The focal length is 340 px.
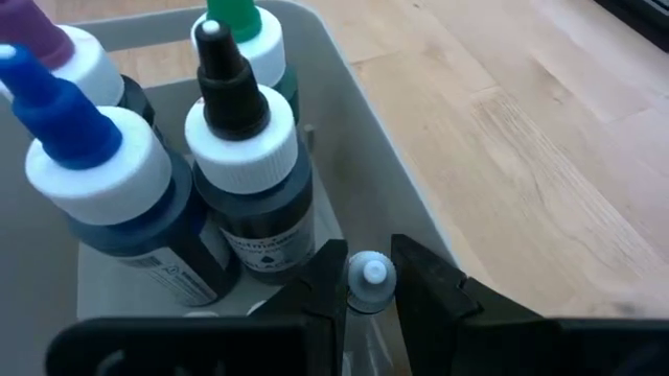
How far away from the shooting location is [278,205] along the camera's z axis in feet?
0.307

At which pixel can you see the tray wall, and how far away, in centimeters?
(376, 157), 11.9 centimeters

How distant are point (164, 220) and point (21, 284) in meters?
0.083

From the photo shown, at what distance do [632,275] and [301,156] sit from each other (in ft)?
0.621

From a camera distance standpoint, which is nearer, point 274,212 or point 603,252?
point 274,212

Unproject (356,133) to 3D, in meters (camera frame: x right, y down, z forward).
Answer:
(0.008, -0.022, 0.130)

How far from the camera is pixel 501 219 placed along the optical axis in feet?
0.615

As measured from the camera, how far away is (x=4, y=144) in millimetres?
130

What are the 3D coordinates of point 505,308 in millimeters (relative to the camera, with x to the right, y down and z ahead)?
(30, 21, 60)

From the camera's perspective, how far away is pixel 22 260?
0.418 ft

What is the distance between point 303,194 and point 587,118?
0.232 meters

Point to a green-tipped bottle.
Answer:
[243, 43]

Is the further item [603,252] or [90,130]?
[603,252]

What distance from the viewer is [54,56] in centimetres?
8.7

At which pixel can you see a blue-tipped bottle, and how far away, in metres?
[110, 182], 0.074 metres

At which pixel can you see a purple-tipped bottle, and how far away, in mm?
(63, 52), 88 mm

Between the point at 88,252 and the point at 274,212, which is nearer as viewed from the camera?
the point at 274,212

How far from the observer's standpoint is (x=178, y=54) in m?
0.240

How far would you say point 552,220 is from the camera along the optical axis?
0.189 metres

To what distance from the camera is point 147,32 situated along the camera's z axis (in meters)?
0.136

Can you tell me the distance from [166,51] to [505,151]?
242 mm
